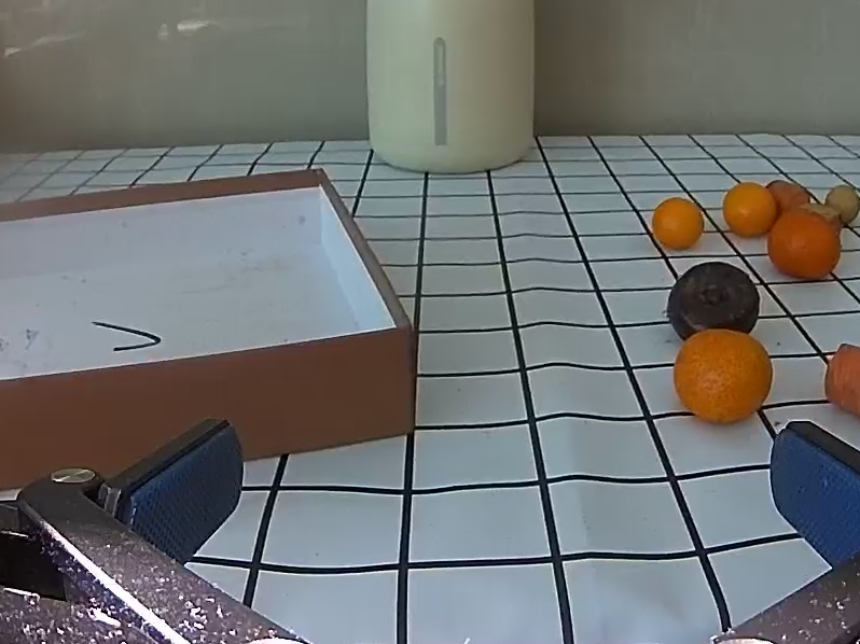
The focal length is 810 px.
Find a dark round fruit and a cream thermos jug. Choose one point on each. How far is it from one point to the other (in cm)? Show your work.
Dark round fruit: pixel (712, 299), depth ≈ 36.6 cm
Cream thermos jug: pixel (449, 5), depth ≈ 57.5 cm
Difference in the image plane ≈ 24.1 cm
Depth difference = 57.5 − 36.6 = 20.9 cm
Total distance = √(difference in the image plane² + depth difference²) = √(24.1² + 20.9²) = 31.9 cm
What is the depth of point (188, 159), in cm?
65.6
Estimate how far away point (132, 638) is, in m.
0.060
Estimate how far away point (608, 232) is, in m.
0.510
